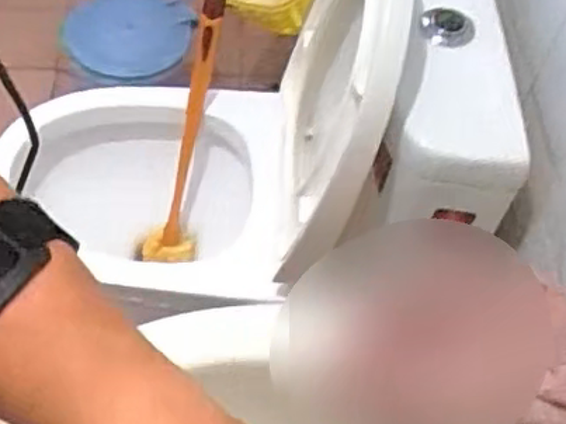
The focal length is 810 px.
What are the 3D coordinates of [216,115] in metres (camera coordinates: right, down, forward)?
(-0.103, -0.150, 1.251)

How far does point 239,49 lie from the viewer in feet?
6.30

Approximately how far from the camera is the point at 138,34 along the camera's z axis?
146.5 cm

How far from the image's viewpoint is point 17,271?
253mm

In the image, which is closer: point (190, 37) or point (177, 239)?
point (177, 239)

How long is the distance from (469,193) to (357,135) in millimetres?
133

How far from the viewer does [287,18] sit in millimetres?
1394

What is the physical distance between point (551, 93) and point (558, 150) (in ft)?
0.26

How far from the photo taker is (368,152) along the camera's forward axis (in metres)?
0.84

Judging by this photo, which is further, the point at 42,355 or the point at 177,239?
the point at 177,239

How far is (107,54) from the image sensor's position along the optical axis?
56.67 inches

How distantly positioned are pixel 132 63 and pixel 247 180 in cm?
34.7

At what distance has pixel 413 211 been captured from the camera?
2.902 ft

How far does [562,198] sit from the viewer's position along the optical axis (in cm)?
85.9

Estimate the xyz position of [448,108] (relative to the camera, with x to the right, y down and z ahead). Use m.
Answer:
(0.169, -0.106, 0.838)

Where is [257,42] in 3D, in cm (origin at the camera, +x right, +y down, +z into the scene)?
(-6.0, -40.0, 190.2)

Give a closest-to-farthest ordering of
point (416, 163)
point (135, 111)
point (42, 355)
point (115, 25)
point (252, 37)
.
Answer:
1. point (42, 355)
2. point (416, 163)
3. point (135, 111)
4. point (115, 25)
5. point (252, 37)

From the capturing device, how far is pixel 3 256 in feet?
0.83

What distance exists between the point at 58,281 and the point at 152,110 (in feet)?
3.28

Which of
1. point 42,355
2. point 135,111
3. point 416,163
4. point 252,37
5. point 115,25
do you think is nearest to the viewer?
point 42,355

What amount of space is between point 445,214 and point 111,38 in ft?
2.65

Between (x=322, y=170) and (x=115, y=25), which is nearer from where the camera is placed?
(x=322, y=170)

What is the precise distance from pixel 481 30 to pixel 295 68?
1.075ft
